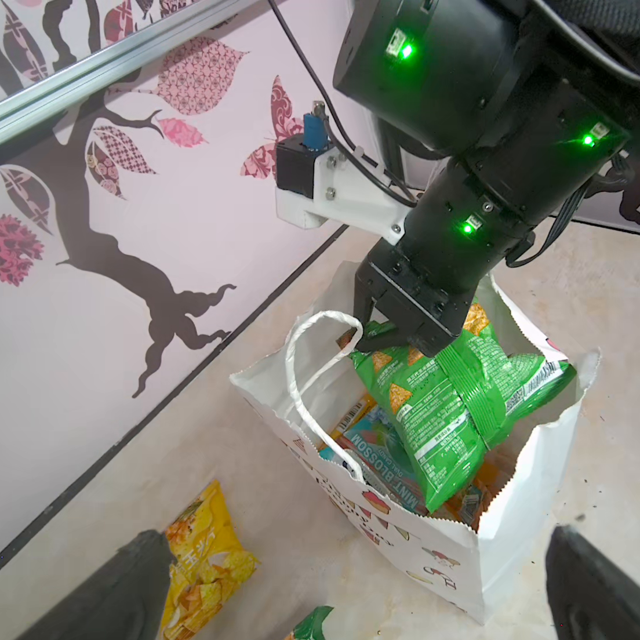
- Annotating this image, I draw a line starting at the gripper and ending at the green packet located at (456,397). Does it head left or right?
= right
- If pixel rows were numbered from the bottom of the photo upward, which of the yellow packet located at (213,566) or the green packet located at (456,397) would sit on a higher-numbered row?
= the green packet
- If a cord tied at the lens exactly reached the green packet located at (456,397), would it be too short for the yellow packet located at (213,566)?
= yes
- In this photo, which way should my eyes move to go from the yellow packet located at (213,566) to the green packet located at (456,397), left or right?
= right
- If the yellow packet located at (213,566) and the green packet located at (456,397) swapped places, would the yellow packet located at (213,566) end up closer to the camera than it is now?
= yes
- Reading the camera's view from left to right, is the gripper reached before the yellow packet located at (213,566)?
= no
